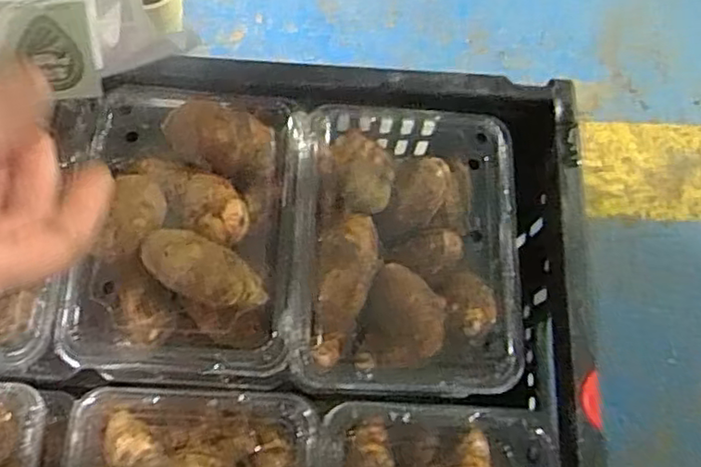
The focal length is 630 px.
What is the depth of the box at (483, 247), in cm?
41.7
